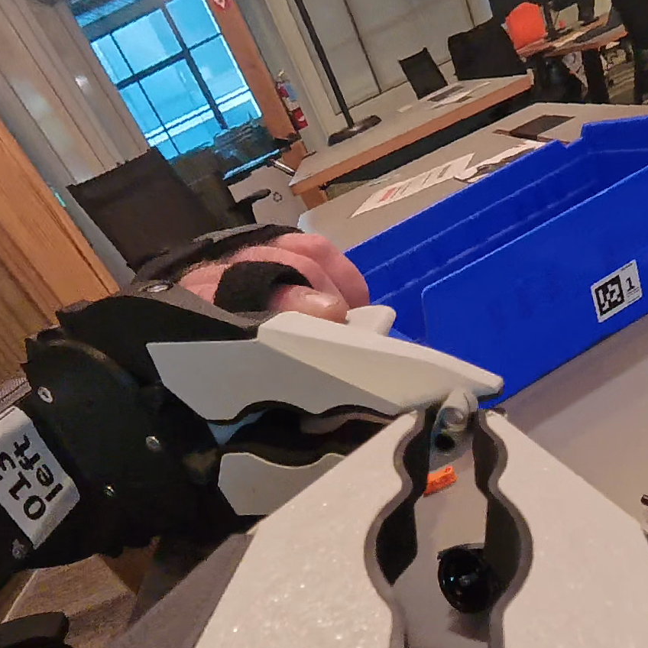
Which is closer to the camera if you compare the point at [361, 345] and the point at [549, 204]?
point at [361, 345]
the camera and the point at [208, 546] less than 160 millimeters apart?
No
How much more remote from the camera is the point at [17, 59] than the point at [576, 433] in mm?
4587
